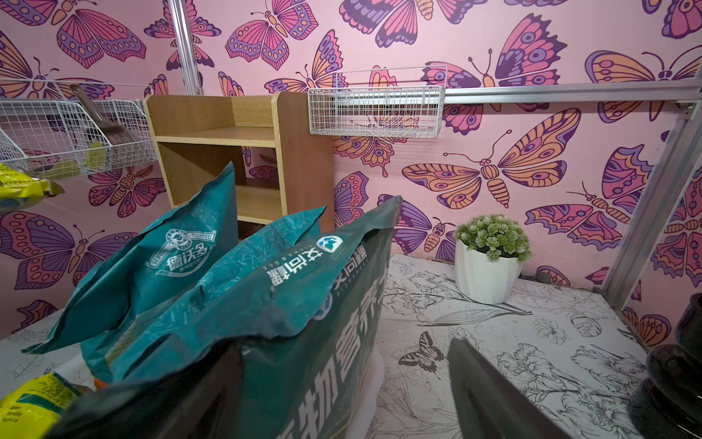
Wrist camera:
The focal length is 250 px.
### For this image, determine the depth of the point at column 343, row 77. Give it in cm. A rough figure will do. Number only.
66

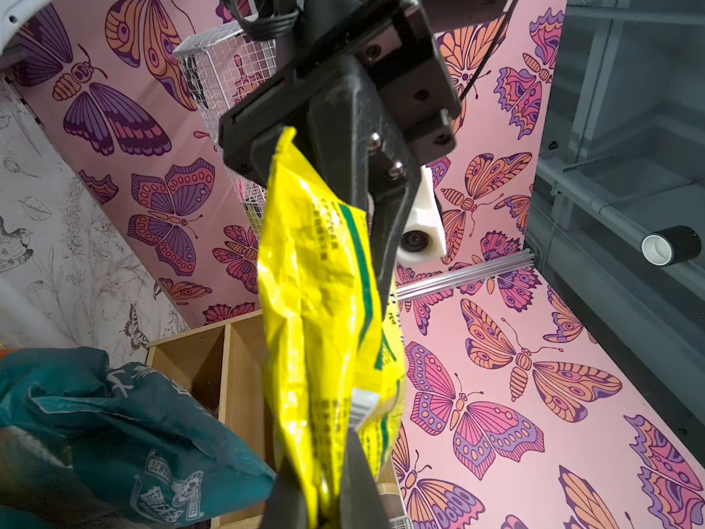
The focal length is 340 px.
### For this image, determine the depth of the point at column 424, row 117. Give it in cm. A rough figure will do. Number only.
15

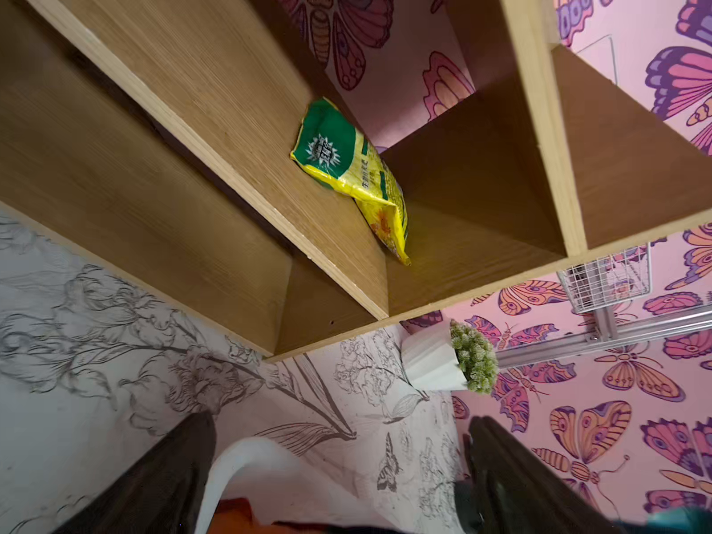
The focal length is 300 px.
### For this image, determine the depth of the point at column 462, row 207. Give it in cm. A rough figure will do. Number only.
29

